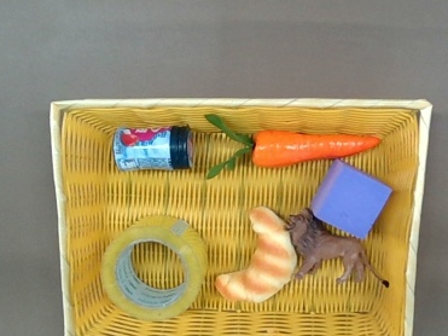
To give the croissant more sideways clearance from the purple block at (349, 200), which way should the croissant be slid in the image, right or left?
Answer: left
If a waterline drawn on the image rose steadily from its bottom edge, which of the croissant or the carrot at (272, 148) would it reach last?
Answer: the carrot
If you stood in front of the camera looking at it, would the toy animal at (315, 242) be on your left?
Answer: yes
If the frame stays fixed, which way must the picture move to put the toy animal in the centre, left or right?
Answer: left
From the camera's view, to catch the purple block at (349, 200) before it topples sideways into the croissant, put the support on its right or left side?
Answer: left
